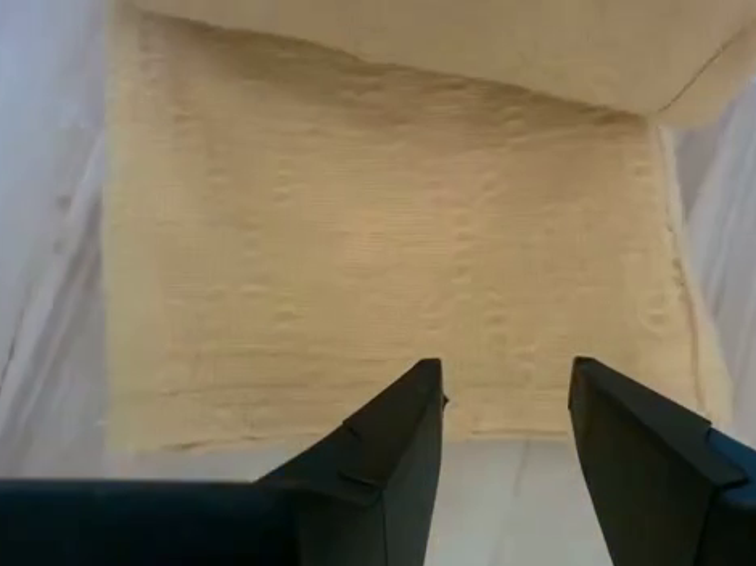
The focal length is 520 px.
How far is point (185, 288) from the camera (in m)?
0.172
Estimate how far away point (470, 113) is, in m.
0.181
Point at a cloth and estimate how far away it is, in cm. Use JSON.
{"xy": [377, 216], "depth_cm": 17.8}
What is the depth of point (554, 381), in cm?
17.5
